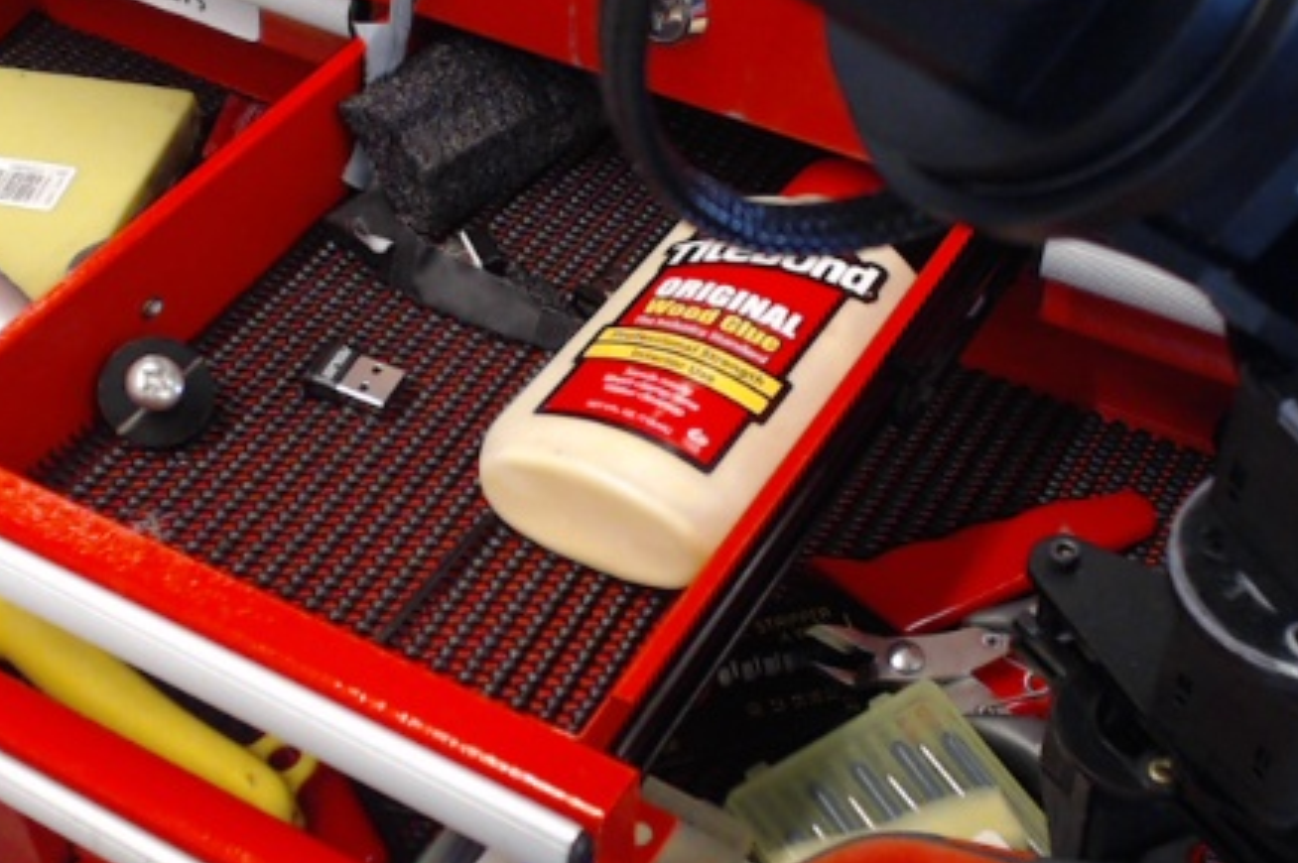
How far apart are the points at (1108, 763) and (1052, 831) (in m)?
0.031
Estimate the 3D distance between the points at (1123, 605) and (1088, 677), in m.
0.015
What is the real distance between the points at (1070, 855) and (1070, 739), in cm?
3.5
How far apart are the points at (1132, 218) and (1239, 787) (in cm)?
15.0
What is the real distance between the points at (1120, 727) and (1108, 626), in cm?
2.0
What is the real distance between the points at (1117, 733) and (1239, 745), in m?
0.040
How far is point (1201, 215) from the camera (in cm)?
16.7
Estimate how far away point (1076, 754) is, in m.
0.307
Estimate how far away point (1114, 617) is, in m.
0.300
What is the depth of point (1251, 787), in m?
0.269
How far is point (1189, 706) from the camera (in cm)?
27.4
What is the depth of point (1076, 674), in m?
0.310
